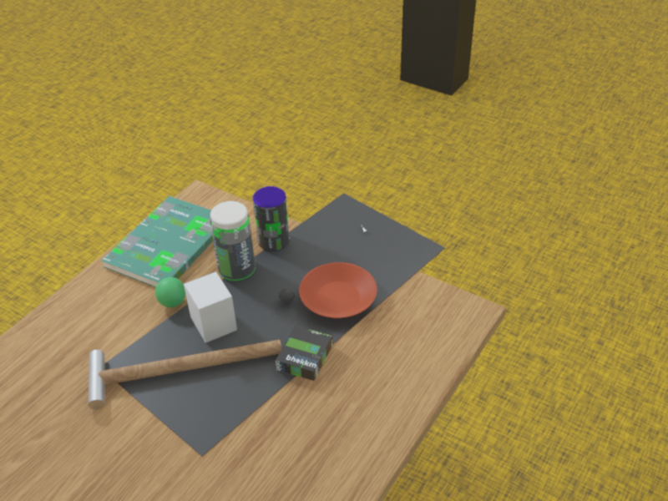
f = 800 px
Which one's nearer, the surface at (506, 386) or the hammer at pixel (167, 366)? the hammer at pixel (167, 366)
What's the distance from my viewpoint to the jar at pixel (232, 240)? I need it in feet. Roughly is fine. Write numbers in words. five feet
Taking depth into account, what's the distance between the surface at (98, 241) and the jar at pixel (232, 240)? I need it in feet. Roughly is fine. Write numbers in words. four feet
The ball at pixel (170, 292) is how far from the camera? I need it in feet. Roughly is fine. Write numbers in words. five feet
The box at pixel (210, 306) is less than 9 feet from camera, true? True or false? true
